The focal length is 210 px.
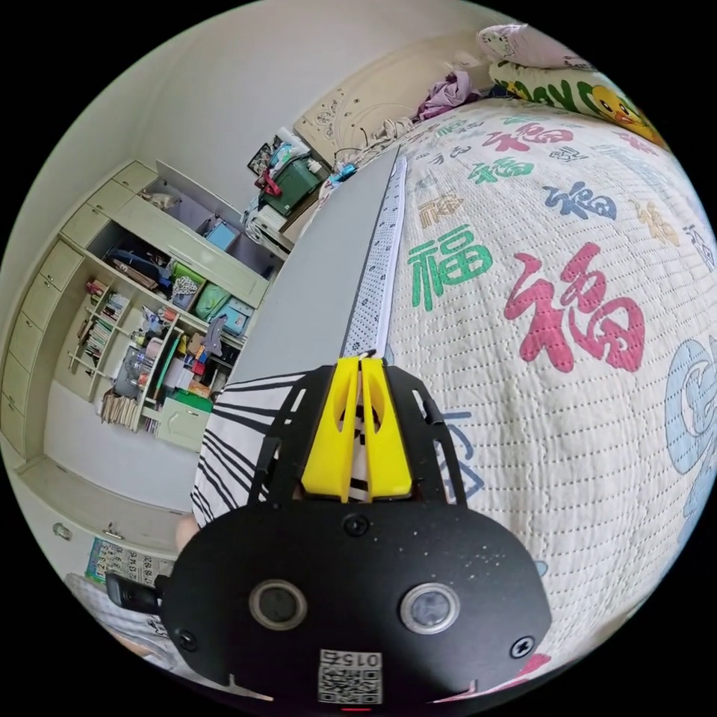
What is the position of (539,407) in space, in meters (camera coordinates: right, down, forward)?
(0.150, 0.035, 0.130)

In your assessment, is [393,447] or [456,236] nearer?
[393,447]

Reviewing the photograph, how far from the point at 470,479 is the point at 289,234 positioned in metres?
2.545

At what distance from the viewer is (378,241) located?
41.3 cm

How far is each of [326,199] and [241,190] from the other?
6.276 feet

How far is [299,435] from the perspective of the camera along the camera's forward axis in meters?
0.075

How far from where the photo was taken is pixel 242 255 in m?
2.954

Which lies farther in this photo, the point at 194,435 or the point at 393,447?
the point at 194,435

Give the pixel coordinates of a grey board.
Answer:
(321,276)

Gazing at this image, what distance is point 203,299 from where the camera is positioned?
7.971 feet

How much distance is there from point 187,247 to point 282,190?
1.594 m

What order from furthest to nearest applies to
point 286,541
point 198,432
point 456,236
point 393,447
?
point 198,432 → point 456,236 → point 393,447 → point 286,541

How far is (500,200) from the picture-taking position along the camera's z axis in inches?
8.93

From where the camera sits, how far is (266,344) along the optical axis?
0.598 meters

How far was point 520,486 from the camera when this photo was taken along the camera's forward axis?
117 millimetres

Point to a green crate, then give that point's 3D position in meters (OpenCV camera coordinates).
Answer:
(287, 183), at (-0.714, -1.919, 1.693)

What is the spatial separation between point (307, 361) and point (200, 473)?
0.584m

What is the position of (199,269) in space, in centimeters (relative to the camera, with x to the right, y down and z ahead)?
(-214.5, -130.5, 227.5)

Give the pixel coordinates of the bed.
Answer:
[567, 314]

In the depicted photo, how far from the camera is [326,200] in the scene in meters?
1.199
